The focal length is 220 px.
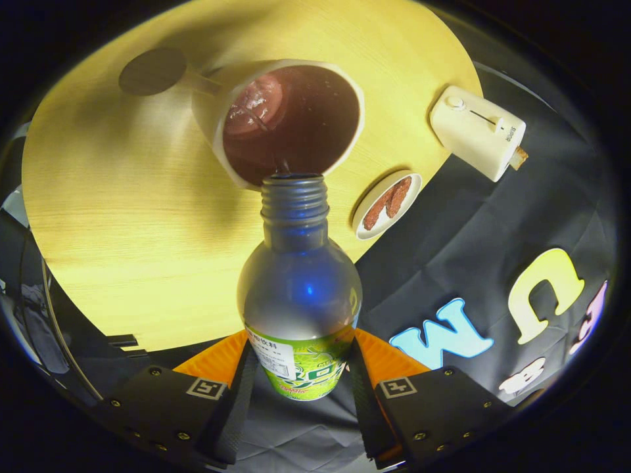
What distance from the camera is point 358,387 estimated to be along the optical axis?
0.080 m

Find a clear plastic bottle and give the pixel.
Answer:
[299, 288]

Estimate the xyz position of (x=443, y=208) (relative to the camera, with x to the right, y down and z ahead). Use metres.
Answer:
(0.378, -0.098, 0.552)

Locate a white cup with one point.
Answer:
(286, 122)

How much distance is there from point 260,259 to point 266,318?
2.9cm

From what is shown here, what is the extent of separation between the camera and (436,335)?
1.745 feet

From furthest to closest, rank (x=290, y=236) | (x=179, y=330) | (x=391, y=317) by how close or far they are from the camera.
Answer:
(x=391, y=317) → (x=179, y=330) → (x=290, y=236)

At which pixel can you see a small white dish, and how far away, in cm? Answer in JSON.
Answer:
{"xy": [387, 204], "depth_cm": 42.8}

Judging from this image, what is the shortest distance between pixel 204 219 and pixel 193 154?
9.3 cm

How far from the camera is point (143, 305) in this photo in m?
0.273

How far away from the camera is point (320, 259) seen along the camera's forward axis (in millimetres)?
86

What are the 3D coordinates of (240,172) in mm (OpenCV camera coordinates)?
(-35, -35, 94)

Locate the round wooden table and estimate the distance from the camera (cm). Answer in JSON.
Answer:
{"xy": [126, 217], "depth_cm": 15.8}

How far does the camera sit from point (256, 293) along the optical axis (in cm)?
8.4

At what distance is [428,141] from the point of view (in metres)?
0.353

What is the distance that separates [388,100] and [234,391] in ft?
1.168

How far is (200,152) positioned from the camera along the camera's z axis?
6.33 inches

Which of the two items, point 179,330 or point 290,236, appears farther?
point 179,330

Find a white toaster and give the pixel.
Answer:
(478, 132)

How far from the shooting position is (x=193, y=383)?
0.190 feet

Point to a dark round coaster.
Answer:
[152,71]

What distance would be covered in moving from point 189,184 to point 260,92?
12.0 centimetres

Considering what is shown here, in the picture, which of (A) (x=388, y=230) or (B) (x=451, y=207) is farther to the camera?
(A) (x=388, y=230)
